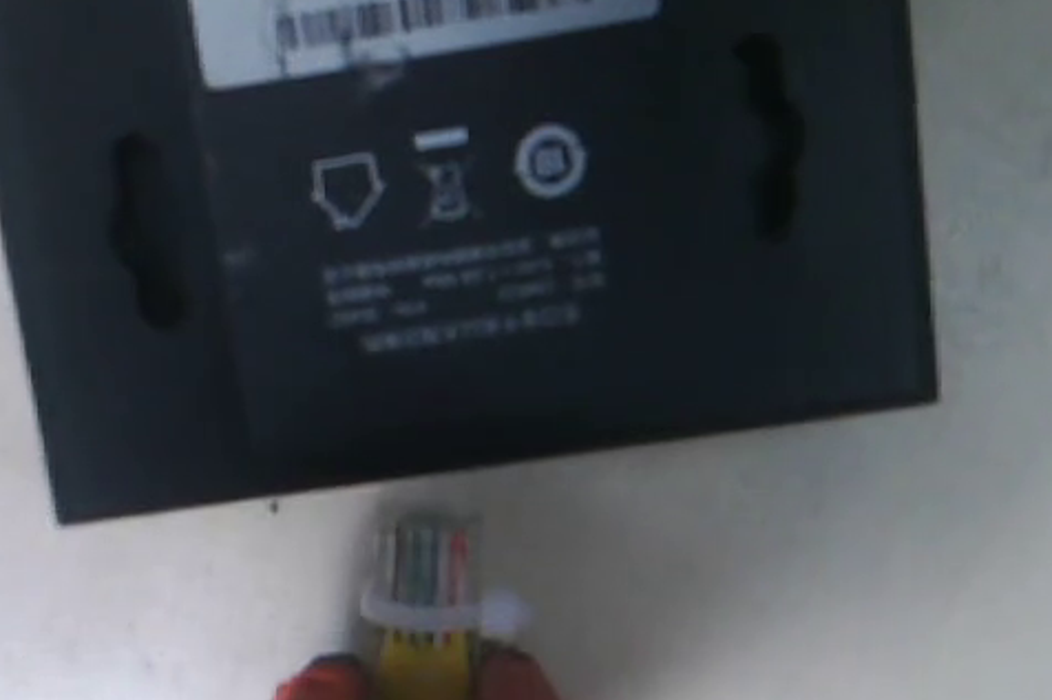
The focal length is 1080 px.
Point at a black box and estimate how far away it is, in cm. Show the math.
Pixel: (350, 221)
Edge pixels: (4, 242), (919, 168)
Size in the image = √((919 - 4)² + (242 - 168)²) = 918 px
Real size ≈ 8.1 cm
Distance from the camera = focal length × real size / size in the image = 1080 × 8.1 / 918 = 9.5 cm
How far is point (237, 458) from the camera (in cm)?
10.1
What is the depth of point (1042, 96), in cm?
11.7
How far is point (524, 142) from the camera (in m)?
0.095
